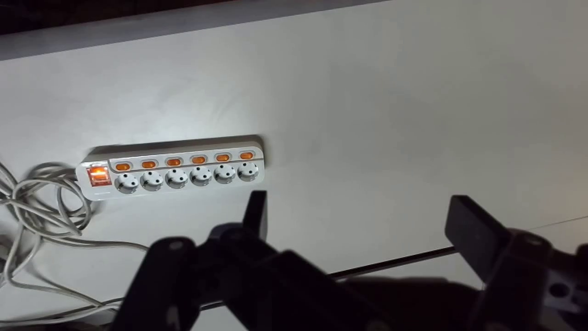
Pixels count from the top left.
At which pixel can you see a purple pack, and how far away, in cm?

Not in this picture.

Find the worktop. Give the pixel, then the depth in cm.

(368, 129), 66.6 centimetres

